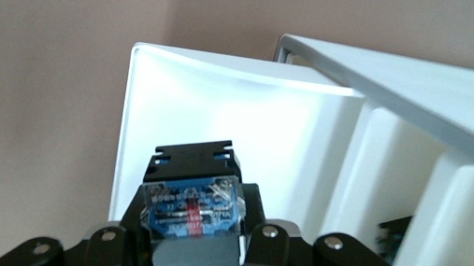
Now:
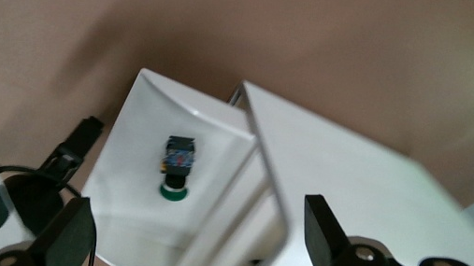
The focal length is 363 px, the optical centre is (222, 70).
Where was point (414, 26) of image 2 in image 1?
out of view
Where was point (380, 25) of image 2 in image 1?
out of view
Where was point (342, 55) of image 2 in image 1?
out of view
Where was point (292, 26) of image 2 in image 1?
out of view
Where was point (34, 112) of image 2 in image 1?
[3, 181]
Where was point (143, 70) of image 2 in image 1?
[139, 45]
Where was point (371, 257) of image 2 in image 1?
on the gripper
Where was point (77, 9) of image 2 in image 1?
[15, 4]
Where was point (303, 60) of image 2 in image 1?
out of view
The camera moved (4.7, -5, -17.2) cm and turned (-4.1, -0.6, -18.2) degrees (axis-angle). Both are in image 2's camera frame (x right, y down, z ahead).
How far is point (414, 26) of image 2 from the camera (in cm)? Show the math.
Match in image 1: out of view, so can't triangulate
Depth ≈ 52.0 cm
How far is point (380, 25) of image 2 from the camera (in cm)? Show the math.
Match in image 1: out of view, so can't triangulate
Depth ≈ 51.5 cm
